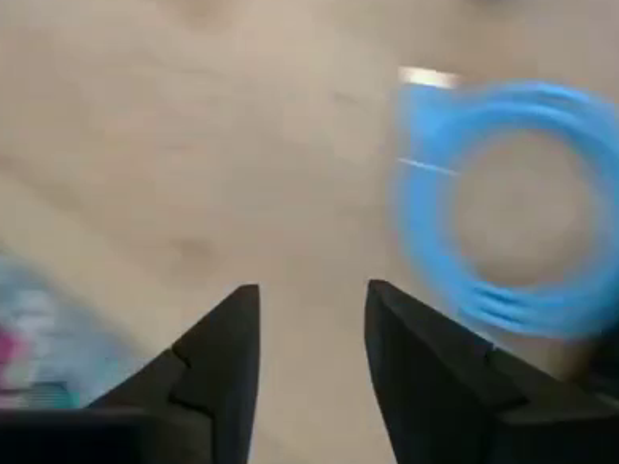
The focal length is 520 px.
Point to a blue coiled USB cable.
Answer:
[538,212]

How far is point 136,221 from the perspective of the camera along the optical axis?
1.059ft

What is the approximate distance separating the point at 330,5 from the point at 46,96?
19.1 centimetres

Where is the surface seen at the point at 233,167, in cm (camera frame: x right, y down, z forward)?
(-4.8, -4.0, 31.6)

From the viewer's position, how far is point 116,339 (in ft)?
1.078

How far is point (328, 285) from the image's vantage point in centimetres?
31.9

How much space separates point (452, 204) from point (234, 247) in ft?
0.438

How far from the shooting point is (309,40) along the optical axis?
0.307 meters

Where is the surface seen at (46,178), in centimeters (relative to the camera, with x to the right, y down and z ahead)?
(-17.4, -3.5, 32.4)

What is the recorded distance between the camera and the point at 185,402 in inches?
2.26

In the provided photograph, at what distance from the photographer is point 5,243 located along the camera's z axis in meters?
0.329

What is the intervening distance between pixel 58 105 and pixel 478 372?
0.328 meters

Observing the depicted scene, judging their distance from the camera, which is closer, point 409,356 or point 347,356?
point 409,356

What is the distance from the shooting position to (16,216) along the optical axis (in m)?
0.327

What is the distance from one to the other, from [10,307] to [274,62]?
0.785 ft

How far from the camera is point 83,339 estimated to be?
1.079ft
